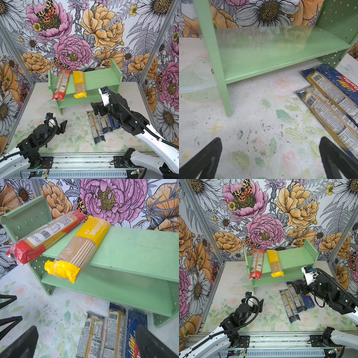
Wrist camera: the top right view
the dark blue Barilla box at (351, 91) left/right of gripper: right
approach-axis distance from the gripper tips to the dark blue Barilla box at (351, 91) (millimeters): 249
